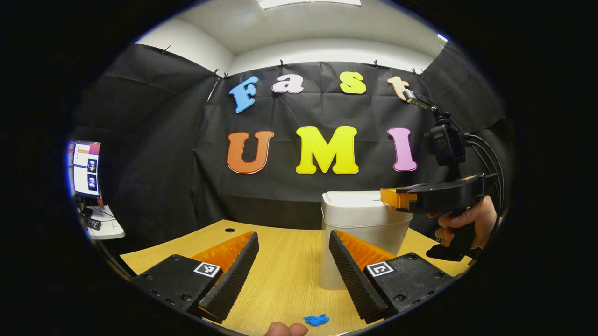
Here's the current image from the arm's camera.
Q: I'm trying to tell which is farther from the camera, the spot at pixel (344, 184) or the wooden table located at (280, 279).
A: spot at pixel (344, 184)
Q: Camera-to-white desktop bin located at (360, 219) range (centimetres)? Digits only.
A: 23.9
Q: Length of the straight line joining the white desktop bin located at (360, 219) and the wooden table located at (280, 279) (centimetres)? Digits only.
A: 31.3
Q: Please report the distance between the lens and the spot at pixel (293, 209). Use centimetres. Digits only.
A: 76.9
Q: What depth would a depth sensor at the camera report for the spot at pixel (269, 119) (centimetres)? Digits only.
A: 92.5
